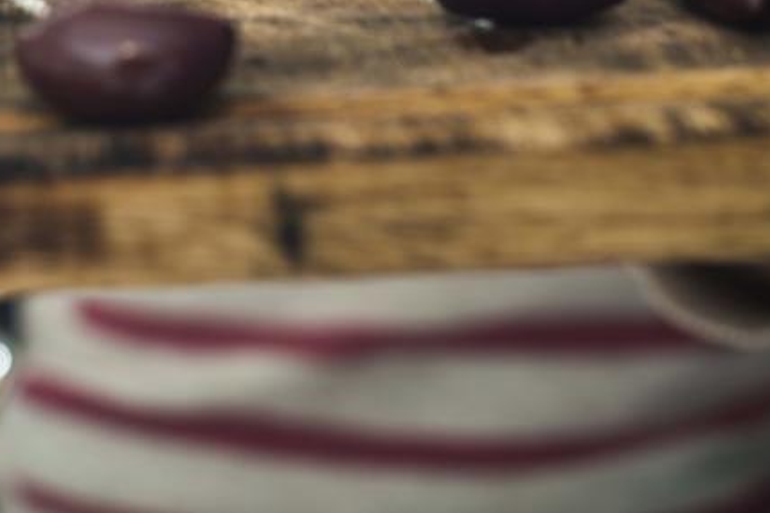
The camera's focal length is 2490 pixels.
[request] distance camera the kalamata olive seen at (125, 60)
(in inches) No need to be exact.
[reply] About 13 in.
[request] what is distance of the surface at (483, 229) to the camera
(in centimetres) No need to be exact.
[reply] About 33 cm.
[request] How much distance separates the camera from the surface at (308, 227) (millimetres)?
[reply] About 327 mm.
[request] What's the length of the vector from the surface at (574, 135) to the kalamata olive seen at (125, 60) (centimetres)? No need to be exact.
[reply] About 6 cm.
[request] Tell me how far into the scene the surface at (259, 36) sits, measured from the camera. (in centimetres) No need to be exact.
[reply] About 36 cm.
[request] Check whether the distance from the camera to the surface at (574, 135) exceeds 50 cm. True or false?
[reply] False.
